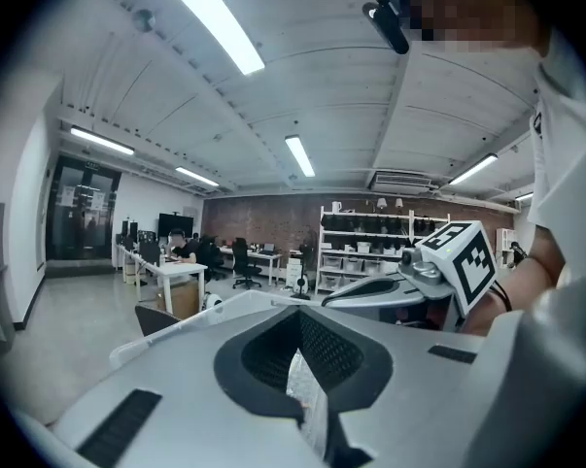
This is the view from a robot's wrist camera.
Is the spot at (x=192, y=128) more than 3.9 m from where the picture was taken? no
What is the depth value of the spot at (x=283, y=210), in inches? The spot at (x=283, y=210) sits about 163.3 in away.
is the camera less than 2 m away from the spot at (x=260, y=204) no
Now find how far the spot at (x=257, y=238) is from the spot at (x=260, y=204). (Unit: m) roughly 1.051 m
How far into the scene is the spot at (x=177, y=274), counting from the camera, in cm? I'd say 138.5 cm.
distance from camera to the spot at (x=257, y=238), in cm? About 433.0 cm from the camera.
